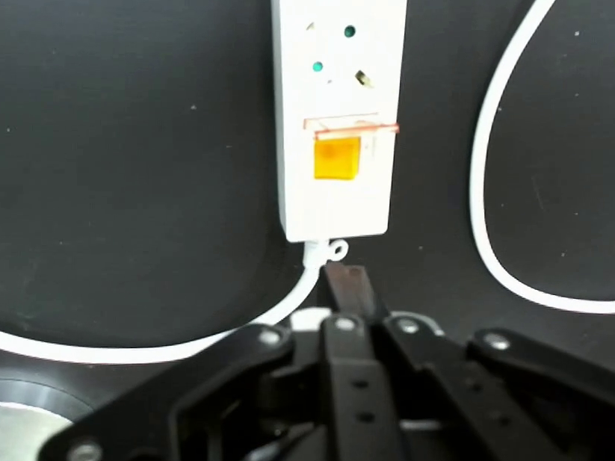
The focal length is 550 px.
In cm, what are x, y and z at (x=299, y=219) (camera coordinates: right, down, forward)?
(-0.4, -0.5, 25.9)

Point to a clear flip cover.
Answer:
[353, 128]

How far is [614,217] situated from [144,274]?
27.1cm

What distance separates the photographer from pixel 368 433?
0.281 ft

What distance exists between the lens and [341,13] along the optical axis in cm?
22.0

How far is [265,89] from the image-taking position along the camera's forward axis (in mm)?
264

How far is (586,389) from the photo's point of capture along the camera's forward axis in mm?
110

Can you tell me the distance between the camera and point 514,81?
283 millimetres

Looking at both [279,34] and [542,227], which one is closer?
[279,34]

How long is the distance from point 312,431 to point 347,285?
0.061 metres

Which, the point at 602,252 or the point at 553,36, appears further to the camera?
the point at 602,252

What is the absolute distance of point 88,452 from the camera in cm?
8.2

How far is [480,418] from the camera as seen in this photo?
0.303ft

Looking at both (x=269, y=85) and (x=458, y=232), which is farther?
(x=458, y=232)

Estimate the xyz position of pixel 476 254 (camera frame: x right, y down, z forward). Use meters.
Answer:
(0.098, 0.014, 0.334)

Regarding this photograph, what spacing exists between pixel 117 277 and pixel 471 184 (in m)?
0.202

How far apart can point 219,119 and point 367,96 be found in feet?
0.246

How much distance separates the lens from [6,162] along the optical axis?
0.853 feet
